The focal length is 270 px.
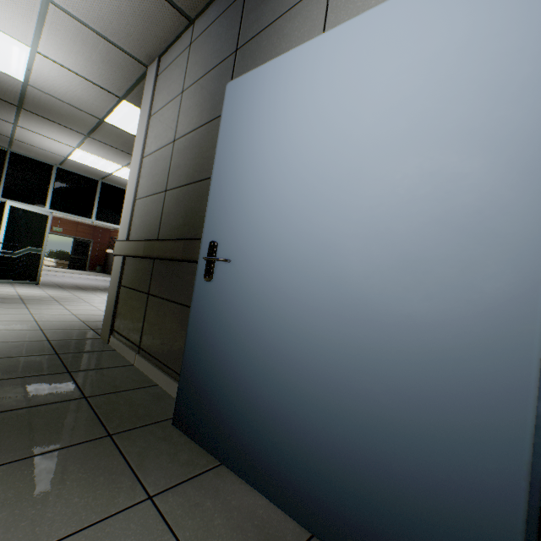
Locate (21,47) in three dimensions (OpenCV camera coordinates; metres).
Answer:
(-3.01, -2.69, 3.27)

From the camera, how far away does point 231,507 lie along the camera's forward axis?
1.06 meters

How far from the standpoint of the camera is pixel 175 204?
7.79 feet

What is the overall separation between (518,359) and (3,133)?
882cm

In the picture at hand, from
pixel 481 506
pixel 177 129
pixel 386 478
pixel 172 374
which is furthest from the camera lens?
pixel 177 129

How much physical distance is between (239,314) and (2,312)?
4.22m

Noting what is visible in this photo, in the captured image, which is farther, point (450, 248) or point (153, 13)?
point (153, 13)

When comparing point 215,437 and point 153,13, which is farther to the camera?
point 153,13

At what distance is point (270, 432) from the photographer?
1.12 metres

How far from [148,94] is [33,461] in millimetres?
3536

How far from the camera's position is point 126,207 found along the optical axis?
3.14 metres

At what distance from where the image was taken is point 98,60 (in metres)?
3.29

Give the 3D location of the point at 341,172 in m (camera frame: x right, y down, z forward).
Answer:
(0.28, -0.39, 1.08)

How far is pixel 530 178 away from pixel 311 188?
0.69 meters

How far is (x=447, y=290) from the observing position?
2.66 ft

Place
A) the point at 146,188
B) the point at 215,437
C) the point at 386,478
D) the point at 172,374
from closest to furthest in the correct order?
1. the point at 386,478
2. the point at 215,437
3. the point at 172,374
4. the point at 146,188

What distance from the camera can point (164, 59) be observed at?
3057 mm

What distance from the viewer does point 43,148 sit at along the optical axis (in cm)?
634

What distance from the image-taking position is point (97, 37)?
9.71 feet

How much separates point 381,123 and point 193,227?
4.97 ft

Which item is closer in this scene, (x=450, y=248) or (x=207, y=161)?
(x=450, y=248)

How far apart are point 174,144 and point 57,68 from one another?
2.58 meters

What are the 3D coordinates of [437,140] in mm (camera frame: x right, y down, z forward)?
(545, -423, 883)
